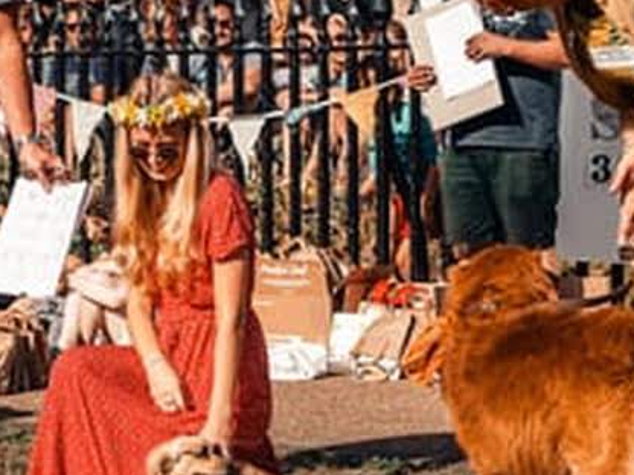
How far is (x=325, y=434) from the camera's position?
1163 centimetres

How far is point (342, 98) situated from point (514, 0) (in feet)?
23.3

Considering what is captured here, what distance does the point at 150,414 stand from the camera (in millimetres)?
9191

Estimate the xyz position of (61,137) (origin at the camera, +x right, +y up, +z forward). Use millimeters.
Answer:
(-1338, 523, 15502)

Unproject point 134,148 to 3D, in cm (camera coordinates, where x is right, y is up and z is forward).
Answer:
(-56, 28, 916)

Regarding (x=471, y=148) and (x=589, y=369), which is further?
(x=471, y=148)

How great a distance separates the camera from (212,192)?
9.14m

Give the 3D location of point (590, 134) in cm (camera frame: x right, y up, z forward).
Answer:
(113, 43, 1227)

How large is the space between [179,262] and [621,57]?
2316 millimetres

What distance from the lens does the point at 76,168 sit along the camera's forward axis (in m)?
15.1

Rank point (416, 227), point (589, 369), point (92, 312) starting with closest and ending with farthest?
point (589, 369), point (92, 312), point (416, 227)

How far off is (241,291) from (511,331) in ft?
6.61

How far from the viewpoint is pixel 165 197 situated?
9.19 meters

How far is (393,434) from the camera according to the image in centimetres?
1158

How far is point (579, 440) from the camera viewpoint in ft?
22.8

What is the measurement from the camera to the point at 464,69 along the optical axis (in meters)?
12.6

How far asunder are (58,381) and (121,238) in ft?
1.61

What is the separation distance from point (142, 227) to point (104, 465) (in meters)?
0.76

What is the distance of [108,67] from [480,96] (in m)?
3.63

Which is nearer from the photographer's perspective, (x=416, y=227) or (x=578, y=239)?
(x=578, y=239)

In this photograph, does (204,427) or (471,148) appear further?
(471,148)

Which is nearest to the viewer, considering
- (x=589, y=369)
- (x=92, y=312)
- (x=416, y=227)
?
(x=589, y=369)

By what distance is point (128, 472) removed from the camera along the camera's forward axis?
904cm
